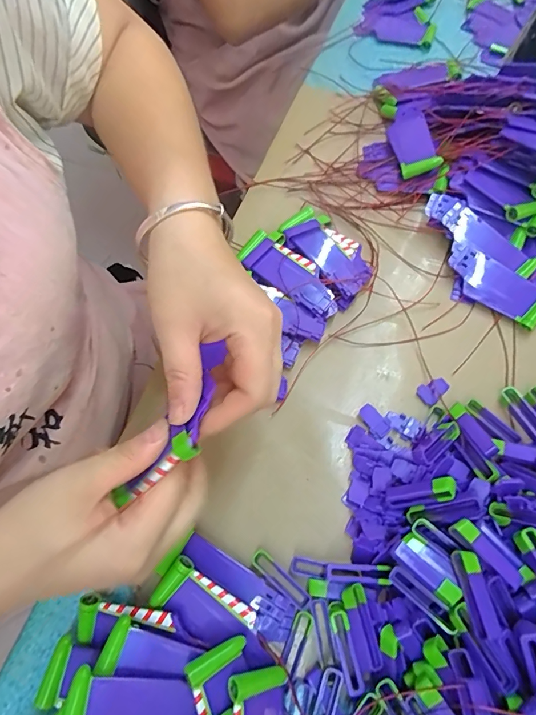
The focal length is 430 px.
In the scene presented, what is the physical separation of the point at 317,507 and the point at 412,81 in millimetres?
463

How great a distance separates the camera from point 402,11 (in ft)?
1.791

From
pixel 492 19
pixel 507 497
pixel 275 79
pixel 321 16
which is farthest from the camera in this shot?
pixel 321 16

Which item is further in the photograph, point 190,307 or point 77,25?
point 77,25

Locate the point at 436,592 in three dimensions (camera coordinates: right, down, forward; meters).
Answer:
(0.100, 0.140, 0.247)

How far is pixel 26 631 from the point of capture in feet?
0.936

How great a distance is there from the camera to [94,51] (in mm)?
303

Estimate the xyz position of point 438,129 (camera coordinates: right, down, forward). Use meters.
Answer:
(0.171, -0.227, 0.432)

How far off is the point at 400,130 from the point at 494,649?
44.8cm

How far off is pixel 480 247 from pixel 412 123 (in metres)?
0.162

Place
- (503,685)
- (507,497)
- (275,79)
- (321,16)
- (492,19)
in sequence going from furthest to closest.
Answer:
(321,16) > (275,79) > (492,19) > (507,497) > (503,685)

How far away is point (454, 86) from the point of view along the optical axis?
43.8 cm

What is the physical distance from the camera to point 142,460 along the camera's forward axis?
0.230 meters

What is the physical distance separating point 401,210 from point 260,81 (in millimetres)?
458

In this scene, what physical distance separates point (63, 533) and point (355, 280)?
0.288 metres

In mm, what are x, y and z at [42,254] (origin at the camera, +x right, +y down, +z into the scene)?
(-127, -58, 245)

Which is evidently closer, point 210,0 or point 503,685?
point 503,685

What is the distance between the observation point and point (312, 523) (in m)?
0.305

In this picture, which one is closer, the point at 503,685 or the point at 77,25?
the point at 503,685

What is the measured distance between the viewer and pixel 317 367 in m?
0.358

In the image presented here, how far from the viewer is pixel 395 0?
0.561 metres

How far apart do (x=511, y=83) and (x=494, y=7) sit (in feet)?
0.712

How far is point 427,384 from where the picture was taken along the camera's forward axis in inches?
13.52
